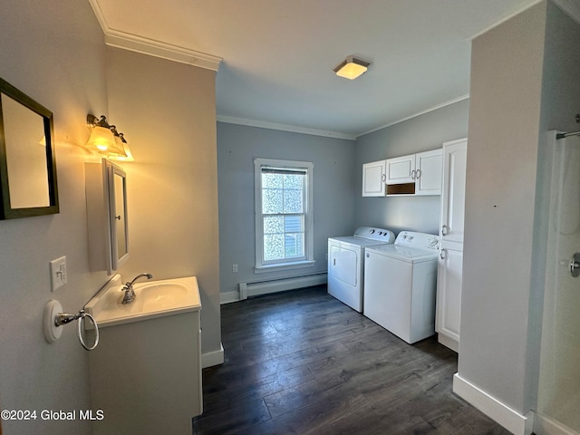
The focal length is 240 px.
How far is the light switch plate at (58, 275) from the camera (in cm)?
98.3
